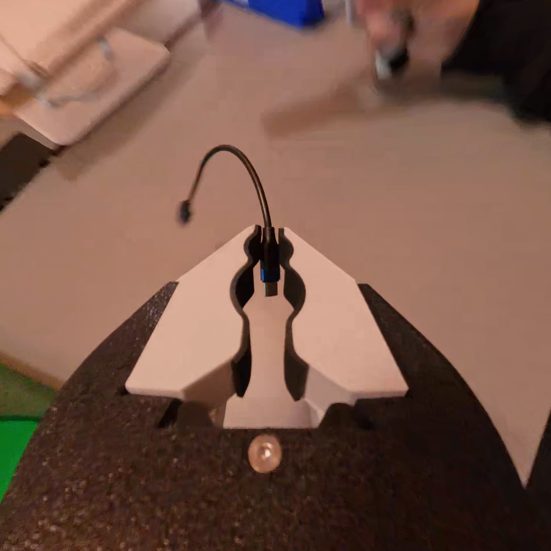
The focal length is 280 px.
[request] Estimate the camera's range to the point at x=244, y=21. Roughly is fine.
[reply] 42 cm.
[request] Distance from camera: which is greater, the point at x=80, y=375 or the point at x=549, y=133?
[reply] The point at x=549, y=133.
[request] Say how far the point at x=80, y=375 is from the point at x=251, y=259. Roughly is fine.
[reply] 7 cm.
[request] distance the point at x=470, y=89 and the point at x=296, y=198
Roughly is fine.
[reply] 23 cm.
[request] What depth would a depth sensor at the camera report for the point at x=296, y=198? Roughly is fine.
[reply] 30 cm.
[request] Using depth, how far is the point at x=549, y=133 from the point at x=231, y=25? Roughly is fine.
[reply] 45 cm.
